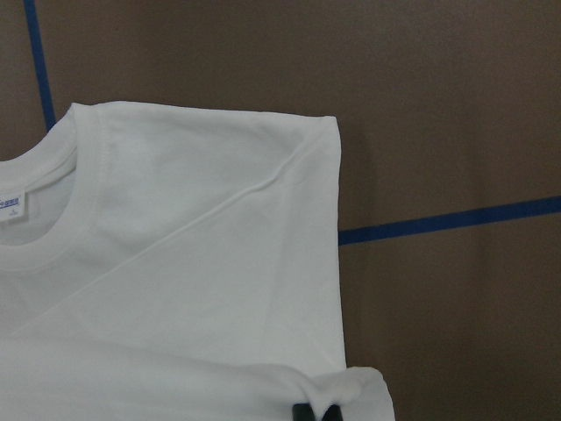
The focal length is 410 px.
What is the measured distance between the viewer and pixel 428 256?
0.270m

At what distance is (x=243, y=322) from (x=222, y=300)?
0.022 metres

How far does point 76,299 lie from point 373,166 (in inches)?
10.09

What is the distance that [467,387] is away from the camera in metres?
0.268

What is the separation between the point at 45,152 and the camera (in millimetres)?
330

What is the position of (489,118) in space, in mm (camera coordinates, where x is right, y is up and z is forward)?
(132, 57, 257)

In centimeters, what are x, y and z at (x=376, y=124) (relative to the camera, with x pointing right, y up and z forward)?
(6.4, 5.7, 27.2)

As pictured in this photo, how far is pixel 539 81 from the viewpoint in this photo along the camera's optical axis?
0.821ft

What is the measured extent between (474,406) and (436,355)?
0.041 meters

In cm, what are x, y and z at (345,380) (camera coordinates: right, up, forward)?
(2.7, -7.1, 16.8)

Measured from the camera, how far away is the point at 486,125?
10.17 inches

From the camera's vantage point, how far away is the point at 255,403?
179mm

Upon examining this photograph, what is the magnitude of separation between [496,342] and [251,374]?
173 mm

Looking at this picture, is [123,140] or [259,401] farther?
[123,140]

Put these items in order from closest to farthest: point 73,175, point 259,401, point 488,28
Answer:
1. point 259,401
2. point 488,28
3. point 73,175

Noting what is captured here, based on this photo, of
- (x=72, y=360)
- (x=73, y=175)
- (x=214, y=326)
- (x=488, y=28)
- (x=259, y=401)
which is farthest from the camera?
(x=73, y=175)

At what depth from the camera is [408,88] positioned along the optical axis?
267mm

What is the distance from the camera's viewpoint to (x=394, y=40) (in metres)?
0.267

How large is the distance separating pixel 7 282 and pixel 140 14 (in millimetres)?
248

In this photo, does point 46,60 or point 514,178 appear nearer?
point 514,178

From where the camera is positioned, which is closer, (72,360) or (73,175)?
(72,360)

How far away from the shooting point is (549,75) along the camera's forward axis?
0.249 meters

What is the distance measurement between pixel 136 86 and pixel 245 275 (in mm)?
167
